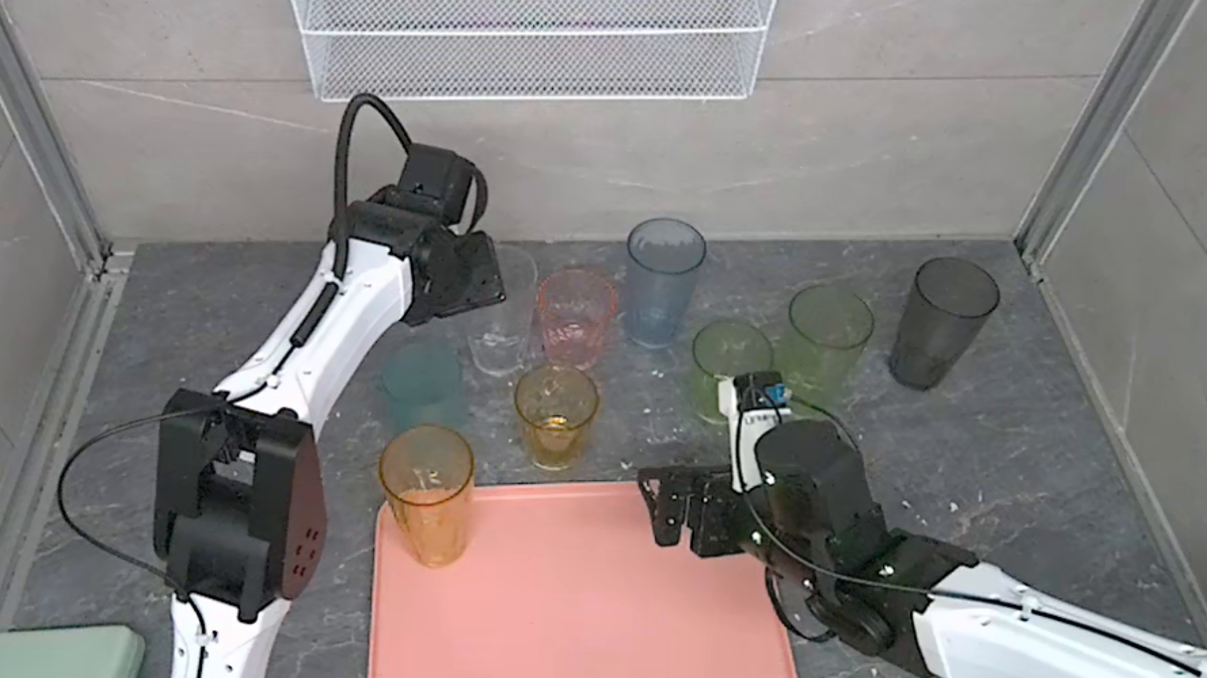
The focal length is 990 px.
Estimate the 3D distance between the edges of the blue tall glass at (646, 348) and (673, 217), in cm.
15.3
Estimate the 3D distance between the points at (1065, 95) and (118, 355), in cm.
111.5
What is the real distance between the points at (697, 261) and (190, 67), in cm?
58.5
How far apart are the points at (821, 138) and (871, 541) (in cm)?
61.7
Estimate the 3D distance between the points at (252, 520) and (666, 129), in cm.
73.6
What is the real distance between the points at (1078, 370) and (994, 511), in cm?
28.6
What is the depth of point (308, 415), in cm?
62.1
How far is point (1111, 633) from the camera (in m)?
0.525
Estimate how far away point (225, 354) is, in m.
1.130
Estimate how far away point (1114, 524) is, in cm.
99.4
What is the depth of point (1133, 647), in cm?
51.2
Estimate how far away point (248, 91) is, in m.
1.097
